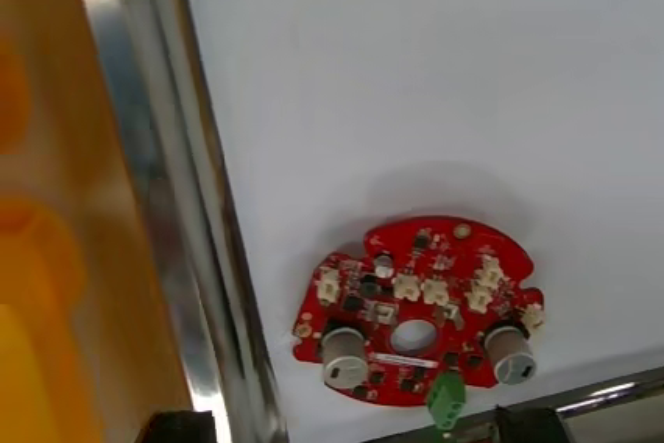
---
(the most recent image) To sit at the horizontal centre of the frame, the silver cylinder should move left.
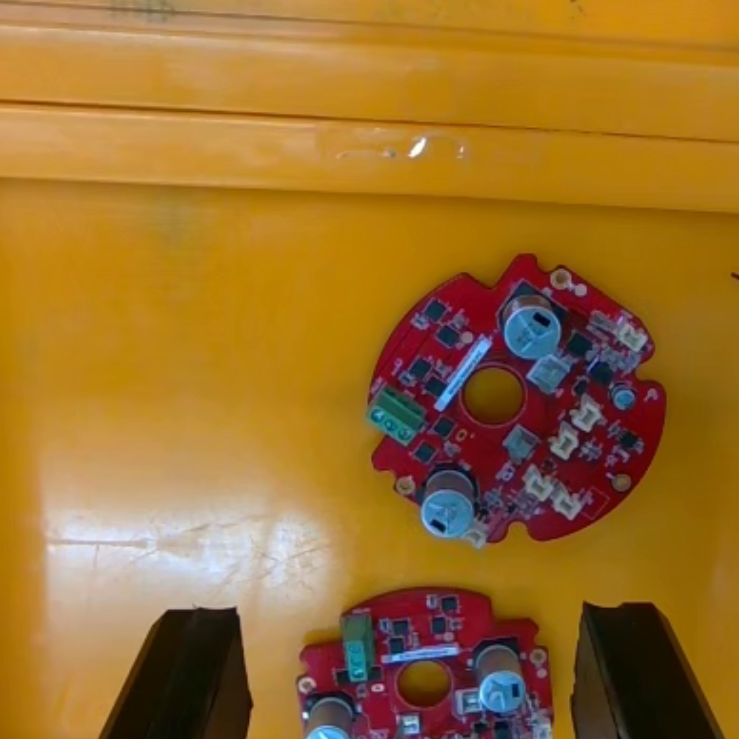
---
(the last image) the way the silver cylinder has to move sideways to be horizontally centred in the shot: left.
